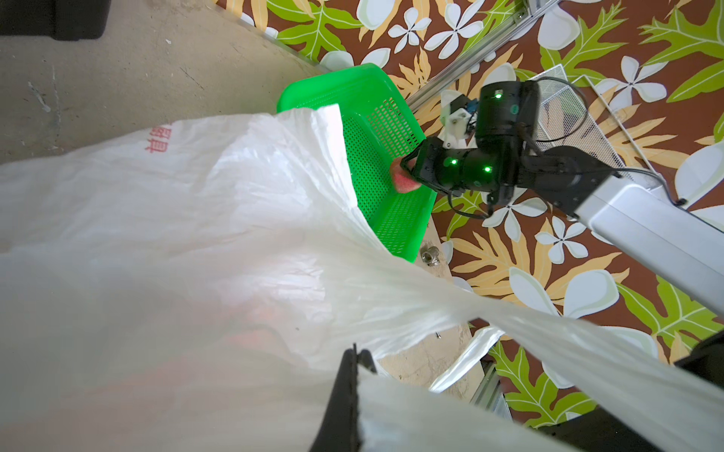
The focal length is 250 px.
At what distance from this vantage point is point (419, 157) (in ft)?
1.338

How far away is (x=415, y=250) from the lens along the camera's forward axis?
37.1 cm

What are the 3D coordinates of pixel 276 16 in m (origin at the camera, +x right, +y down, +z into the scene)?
(-0.149, -0.348, 0.459)

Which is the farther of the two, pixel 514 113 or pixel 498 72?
pixel 498 72

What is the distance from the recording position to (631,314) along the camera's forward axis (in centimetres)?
50.0

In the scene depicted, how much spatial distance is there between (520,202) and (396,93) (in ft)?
1.280

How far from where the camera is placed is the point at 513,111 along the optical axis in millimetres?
305

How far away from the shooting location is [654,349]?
0.483m

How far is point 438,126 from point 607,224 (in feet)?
1.902

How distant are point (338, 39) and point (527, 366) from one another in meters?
0.833

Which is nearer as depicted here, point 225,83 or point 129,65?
point 129,65

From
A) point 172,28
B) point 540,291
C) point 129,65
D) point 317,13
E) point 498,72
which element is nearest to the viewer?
point 129,65

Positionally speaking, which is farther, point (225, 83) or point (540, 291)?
point (540, 291)

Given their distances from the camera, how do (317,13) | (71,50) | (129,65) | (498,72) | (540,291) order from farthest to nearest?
(498,72), (540,291), (317,13), (129,65), (71,50)

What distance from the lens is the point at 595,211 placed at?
0.857 ft

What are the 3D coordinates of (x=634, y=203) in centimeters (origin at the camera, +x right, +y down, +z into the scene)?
(26.5, -1.7, 24.4)

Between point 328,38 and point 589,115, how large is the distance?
575 mm

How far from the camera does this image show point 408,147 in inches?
22.95

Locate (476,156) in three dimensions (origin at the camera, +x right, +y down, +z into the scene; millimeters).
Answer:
(155, -82, 336)

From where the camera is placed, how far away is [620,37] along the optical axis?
51.4cm

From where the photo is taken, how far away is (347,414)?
0.063m

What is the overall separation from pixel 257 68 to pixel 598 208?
1.591 ft

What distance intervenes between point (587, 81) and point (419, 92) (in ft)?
1.286
